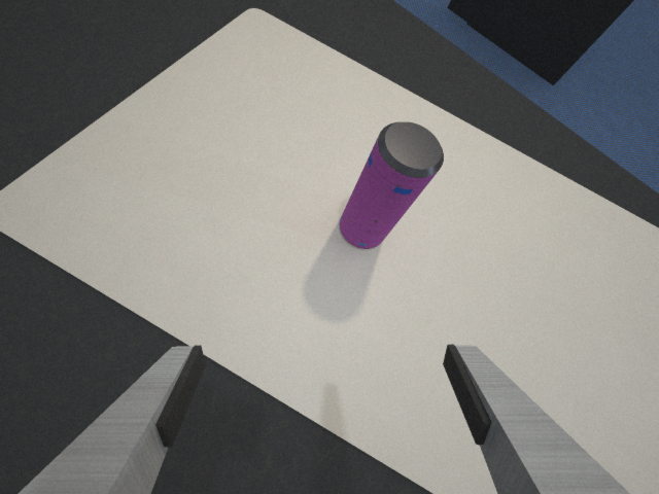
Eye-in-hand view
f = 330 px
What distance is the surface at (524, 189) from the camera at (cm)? 43.9 centimeters.
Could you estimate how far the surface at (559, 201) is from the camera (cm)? 44.4 centimeters.
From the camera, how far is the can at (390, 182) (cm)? 24.7 centimeters.
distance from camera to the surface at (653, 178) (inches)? 66.2 inches.
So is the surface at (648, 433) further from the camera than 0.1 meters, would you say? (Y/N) Y.
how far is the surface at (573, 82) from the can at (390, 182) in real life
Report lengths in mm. 2352 millimeters.
